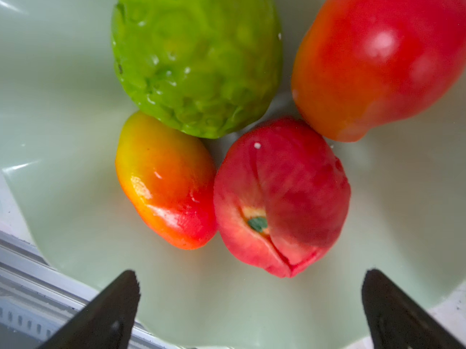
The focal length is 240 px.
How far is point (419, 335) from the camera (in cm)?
6.3
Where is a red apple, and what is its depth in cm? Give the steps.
Position in the image: (282, 191)
Opposite edges: (238, 139), (320, 258)
Size in the image = √((320 − 238)² + (258 − 139)²) = 145 px
Actual size ≈ 5.8 cm
Distance from the camera = focal length × actual size ÷ size in the image = 240 × 5.8 ÷ 145 = 9.6 cm
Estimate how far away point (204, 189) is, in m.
0.128
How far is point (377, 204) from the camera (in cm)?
12.9
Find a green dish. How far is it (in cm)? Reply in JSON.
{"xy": [444, 170], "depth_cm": 10.4}
